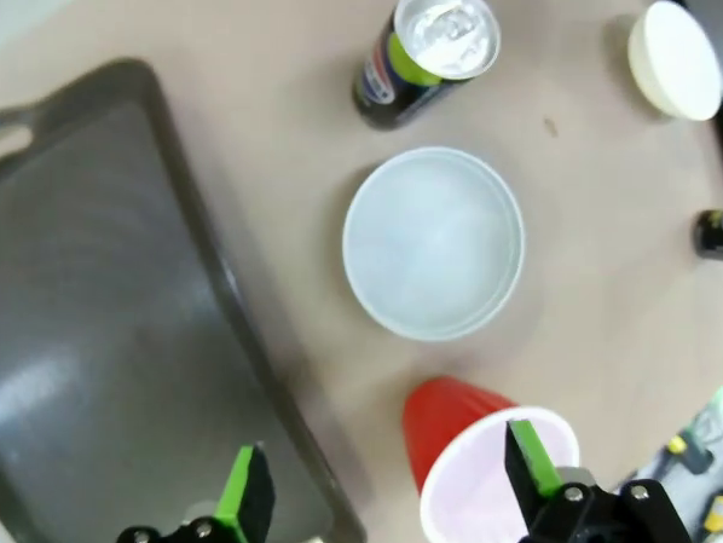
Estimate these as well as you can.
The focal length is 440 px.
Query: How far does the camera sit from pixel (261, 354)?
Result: Roughly 0.265 m.
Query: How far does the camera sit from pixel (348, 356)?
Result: Roughly 0.296 m.
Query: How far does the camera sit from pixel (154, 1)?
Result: Roughly 0.247 m.
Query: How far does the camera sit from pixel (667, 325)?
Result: Roughly 0.354 m.
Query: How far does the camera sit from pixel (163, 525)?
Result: Roughly 0.278 m.
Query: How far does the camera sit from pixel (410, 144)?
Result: Roughly 0.291 m.
